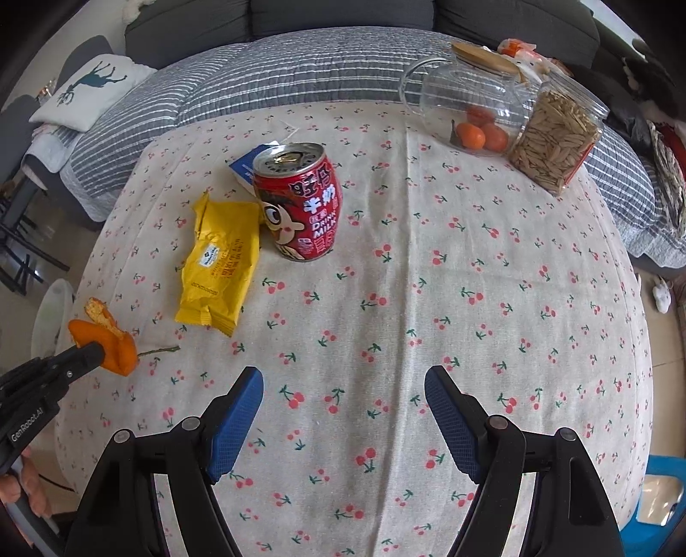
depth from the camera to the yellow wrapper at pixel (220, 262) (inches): 8.0
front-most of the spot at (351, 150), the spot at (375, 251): spot at (375, 251)
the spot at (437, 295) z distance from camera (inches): 7.5
